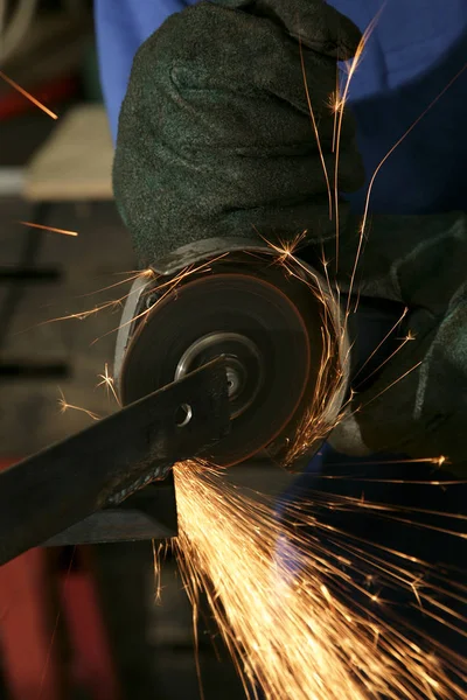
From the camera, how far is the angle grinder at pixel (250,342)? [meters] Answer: Depth: 0.698 m.
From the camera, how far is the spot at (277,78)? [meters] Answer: Depth: 0.698 m.
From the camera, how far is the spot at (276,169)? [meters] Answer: Depth: 0.706 m.
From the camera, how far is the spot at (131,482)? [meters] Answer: Depth: 0.651 m.
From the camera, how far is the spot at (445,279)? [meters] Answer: Depth: 0.770 m.
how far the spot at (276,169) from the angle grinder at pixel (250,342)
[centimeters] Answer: About 10.4 cm.
